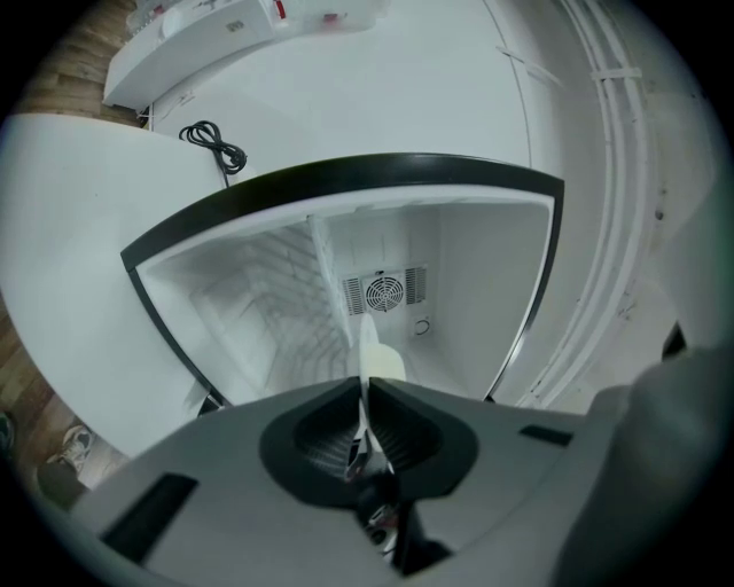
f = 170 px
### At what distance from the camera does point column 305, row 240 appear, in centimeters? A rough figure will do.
Estimated at 30 centimeters.

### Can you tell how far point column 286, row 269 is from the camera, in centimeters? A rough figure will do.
32 centimeters.

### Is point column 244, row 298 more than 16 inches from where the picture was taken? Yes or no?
no

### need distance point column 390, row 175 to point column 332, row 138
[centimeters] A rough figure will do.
~45 centimeters

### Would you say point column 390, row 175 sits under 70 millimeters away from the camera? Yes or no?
no

